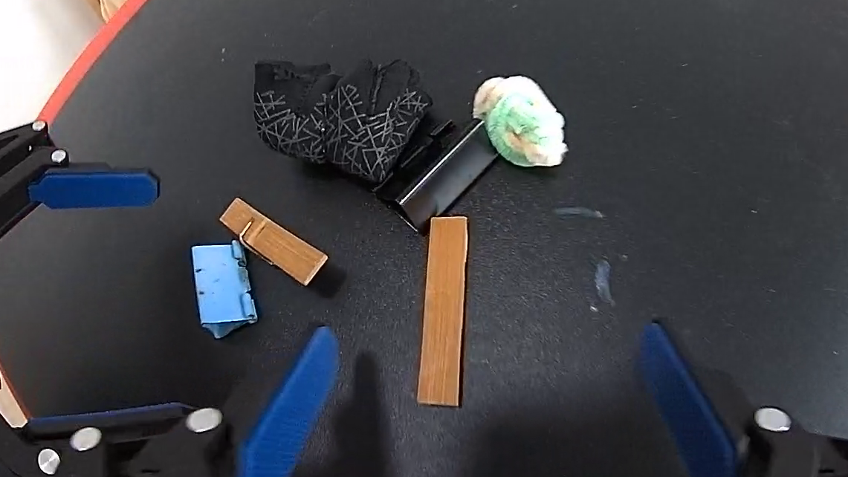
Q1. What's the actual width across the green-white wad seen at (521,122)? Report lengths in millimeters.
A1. 26 millimeters.

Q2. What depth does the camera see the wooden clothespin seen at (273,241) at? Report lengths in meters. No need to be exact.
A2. 0.14 meters.

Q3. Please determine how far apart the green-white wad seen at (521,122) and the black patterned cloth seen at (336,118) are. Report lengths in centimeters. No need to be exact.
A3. 6 centimeters.

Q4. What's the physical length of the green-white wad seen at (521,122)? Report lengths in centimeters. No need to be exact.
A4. 4 centimeters.

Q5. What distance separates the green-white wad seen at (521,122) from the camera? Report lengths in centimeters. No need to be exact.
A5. 15 centimeters.

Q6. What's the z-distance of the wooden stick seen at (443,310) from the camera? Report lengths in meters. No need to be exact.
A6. 0.13 meters.

